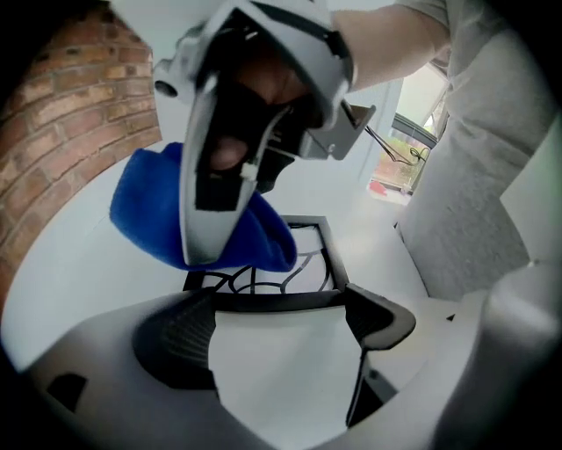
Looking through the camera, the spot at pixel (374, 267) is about 13 centimeters away.
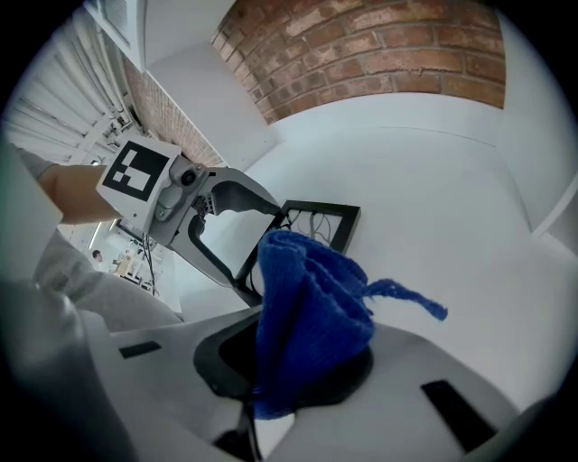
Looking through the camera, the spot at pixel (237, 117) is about 38 centimeters away.
